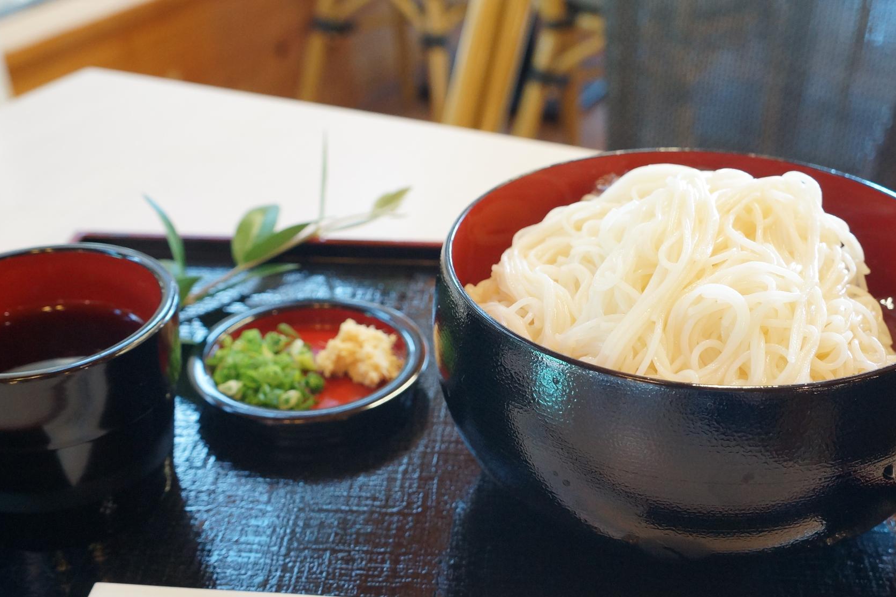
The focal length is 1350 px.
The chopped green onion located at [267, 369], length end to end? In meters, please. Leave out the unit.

0.042

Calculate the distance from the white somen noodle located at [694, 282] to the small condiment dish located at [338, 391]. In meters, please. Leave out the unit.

0.142

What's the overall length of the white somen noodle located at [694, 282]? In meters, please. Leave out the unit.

0.122

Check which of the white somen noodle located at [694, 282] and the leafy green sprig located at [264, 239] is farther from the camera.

leafy green sprig

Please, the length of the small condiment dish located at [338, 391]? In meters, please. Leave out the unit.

0.083

